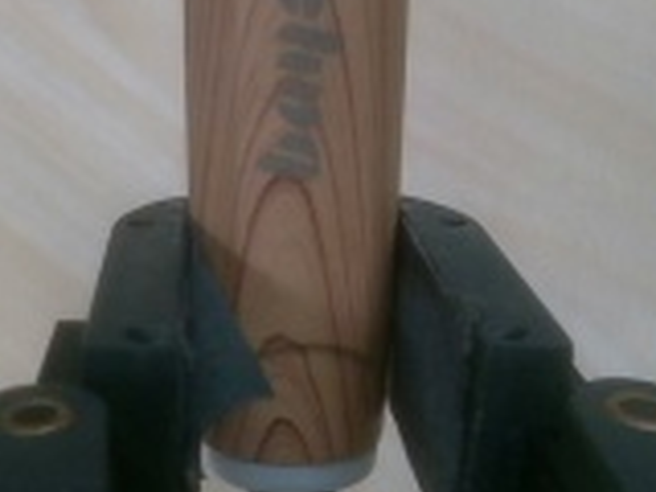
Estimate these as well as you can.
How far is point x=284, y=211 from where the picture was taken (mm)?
approximately 89 millimetres
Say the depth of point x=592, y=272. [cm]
approximately 19.5 centimetres
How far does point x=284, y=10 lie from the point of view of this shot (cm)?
approximately 8.6 centimetres
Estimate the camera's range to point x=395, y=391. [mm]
approximately 98 millimetres
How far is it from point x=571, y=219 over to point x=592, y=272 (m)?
approximately 0.012 metres
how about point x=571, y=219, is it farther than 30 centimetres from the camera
no
